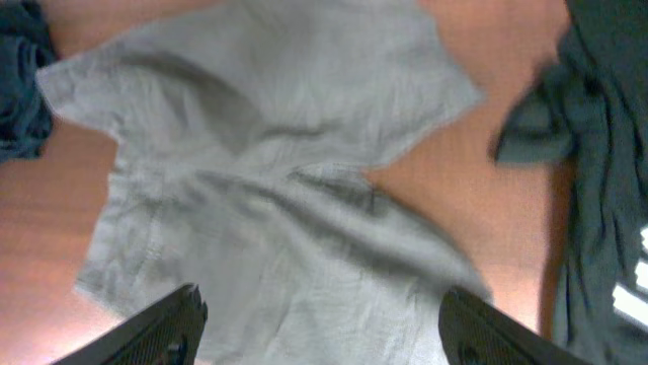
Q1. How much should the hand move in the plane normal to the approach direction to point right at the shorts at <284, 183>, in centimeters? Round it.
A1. 5 cm to the left; 11 cm down

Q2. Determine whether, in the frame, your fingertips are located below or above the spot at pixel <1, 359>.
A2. above

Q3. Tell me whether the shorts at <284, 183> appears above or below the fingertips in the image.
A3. above

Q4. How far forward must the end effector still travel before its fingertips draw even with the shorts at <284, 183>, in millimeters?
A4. roughly 310 mm

